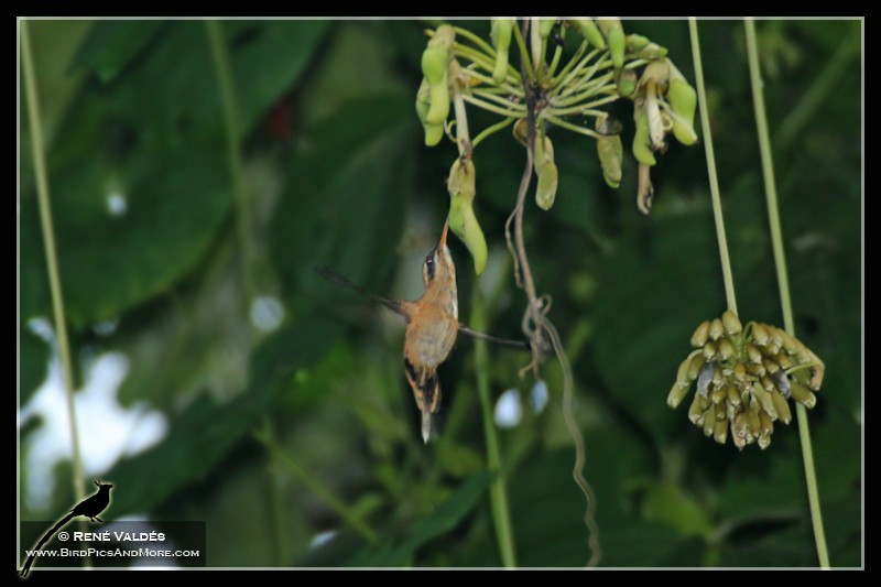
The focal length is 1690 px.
The thin green stem seen at x=783, y=279 and the flower cluster seen at x=550, y=101 sit about 15.5 cm from each other.
The depth offset of point x=827, y=317 relative to the thin green stem seen at x=783, y=279 is 35.8 cm.
The extra depth of point x=129, y=35 over the flower cluster seen at x=550, y=101 is 37.5 cm.
A string stretched from point x=827, y=317 to point x=618, y=67 would measure 48.5 cm.
Seen from the camera, point x=754, y=361 lies at a depth of 75.7 cm.
From the viewpoint of this photo, point x=618, y=67 is 73.5 cm away.
Point x=754, y=361 lies at a distance from point x=129, y=35 of about 53.8 cm.
